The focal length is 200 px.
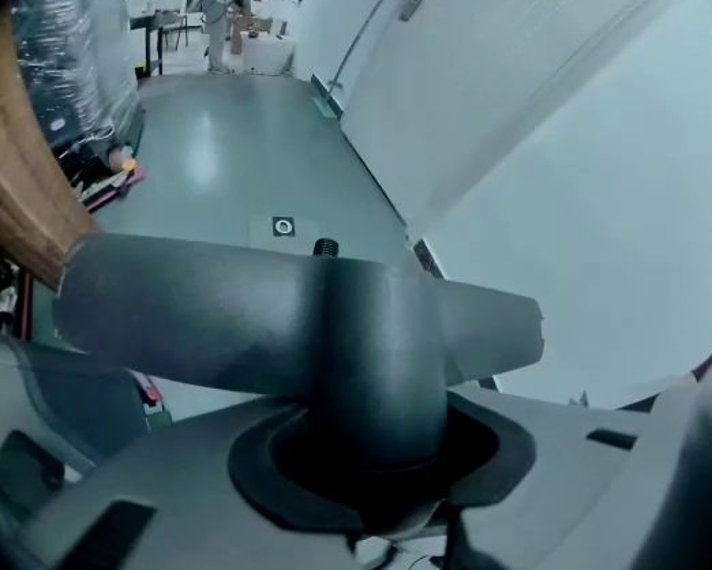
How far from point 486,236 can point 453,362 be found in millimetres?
788

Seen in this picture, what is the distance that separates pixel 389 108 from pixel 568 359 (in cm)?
141.9

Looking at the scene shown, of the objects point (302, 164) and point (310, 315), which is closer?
point (310, 315)

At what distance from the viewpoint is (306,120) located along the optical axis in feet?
4.17

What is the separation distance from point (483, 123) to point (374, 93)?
0.74m

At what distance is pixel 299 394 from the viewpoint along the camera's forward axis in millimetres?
85

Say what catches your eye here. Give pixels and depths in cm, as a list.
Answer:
- nozzle [326, 248]: 37.1 cm

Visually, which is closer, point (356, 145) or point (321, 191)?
point (321, 191)

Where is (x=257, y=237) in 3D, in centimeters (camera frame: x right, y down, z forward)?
(-37.8, -17.7, 74.9)

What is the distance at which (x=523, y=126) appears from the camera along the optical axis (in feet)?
1.45

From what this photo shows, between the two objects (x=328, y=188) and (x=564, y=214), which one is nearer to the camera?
(x=564, y=214)

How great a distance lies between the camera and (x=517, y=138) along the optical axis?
47.5 cm

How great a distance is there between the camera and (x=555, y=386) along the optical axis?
1.791 ft

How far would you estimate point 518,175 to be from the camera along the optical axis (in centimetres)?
52.0

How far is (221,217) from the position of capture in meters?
0.74

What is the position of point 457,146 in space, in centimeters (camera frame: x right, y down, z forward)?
(39.5, -56.3, 67.1)

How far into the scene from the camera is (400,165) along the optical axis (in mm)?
953

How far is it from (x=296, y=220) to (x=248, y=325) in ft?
2.78
